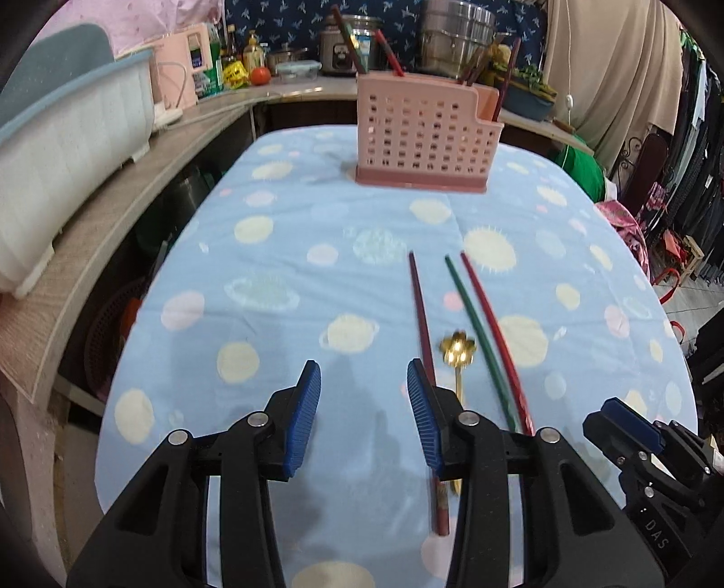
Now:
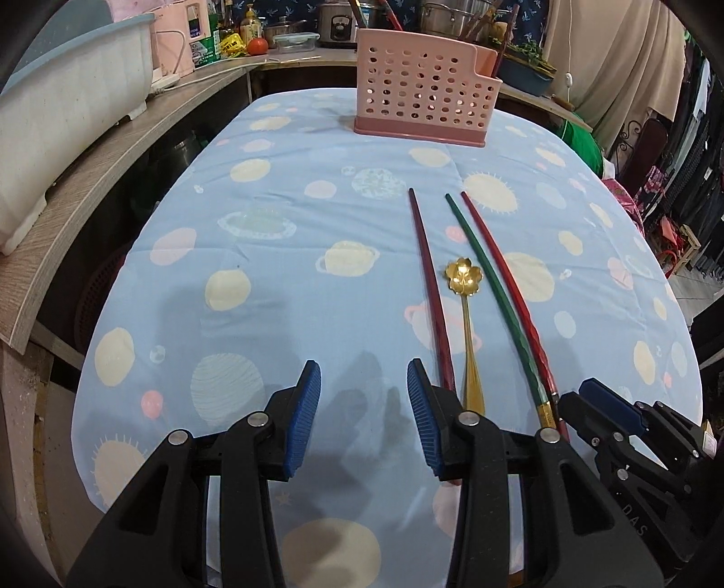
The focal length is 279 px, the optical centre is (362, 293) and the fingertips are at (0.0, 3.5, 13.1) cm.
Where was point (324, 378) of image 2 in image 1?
[325, 432]
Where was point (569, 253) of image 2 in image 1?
[566, 309]
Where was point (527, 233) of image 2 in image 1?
[524, 291]
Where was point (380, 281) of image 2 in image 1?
[380, 356]
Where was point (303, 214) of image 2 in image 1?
[307, 283]
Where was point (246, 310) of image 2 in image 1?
[256, 384]
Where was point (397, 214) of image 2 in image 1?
[397, 283]
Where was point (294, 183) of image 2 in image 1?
[297, 247]
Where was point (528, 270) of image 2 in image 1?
[522, 333]
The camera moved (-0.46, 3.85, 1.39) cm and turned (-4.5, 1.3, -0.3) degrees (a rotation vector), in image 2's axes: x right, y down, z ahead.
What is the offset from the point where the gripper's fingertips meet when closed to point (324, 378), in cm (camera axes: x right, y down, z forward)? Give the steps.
Match in image 1: (325, 432)
Lens distortion: too large to triangulate
Depth: about 15.0 cm
Right of the camera: about -2.1 cm
Down from the camera: about 4.8 cm
Offset = (right, down, depth) - fingertips = (-2.1, 4.8, 15.0) - (0.0, 3.5, 13.1) = (-2.1, 1.3, 1.9) cm
Between the fingers? no
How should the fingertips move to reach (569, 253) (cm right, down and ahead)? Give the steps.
Match in image 1: (566, 309)
Lens distortion: too large to triangulate
Depth: about 21.9 cm
Right of the camera: about 20.6 cm
Down from the camera: about -3.9 cm
Offset = (right, down, depth) - fingertips = (20.6, -3.9, 21.9) - (0.0, 3.5, 13.1) = (20.6, -7.4, 8.8) cm
Between the fingers? no
